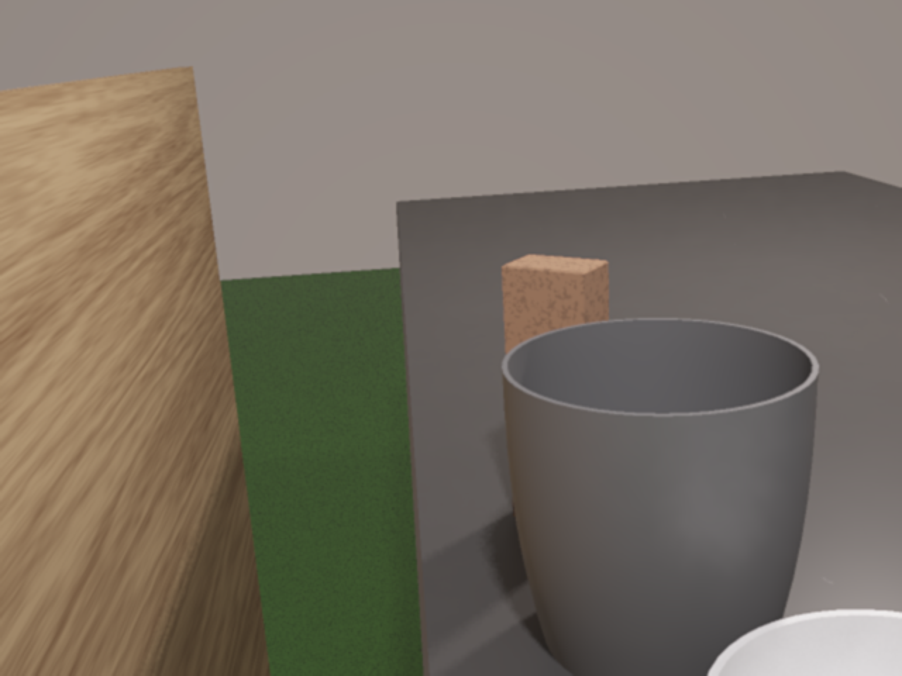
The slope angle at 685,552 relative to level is 86°.
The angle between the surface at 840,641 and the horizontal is 83°.
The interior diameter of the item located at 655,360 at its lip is 9 cm.
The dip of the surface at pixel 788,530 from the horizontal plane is 85°.
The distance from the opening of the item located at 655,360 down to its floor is 10 cm.
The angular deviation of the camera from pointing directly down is 73°.
